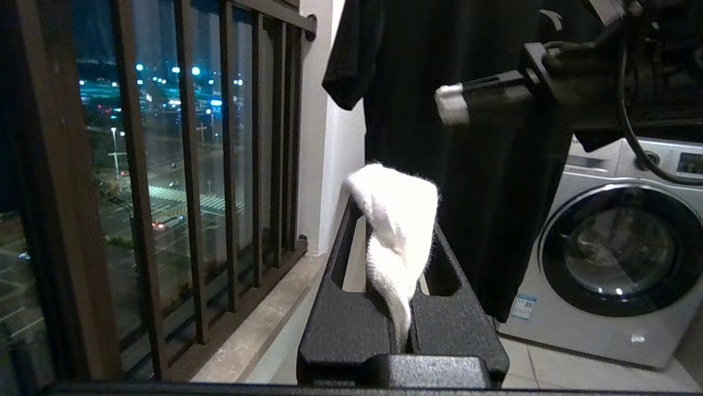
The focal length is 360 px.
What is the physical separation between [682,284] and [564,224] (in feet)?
1.35

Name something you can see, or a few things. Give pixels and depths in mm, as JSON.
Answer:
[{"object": "washing machine", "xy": [621, 247], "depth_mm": 1251}]

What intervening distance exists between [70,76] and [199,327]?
0.57 m

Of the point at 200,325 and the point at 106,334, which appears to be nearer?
the point at 106,334

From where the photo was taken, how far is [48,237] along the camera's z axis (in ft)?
1.53

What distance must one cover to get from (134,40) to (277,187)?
63.3 centimetres

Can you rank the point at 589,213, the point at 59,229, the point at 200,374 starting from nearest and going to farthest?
1. the point at 59,229
2. the point at 200,374
3. the point at 589,213

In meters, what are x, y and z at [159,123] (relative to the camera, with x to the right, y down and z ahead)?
(-0.340, -0.140, 0.629)

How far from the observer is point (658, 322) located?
47.52 inches

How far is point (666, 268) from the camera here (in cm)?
118.4

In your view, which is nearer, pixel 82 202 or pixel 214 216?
pixel 82 202

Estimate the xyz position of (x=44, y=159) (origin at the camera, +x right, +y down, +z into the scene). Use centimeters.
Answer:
(-37.8, -5.4, 43.6)

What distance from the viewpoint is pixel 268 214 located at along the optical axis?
1142mm

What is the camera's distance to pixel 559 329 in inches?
52.19

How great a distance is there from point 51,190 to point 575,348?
63.65 inches

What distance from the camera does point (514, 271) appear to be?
669mm

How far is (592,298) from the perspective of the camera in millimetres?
1225

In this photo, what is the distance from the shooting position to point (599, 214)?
3.802 feet
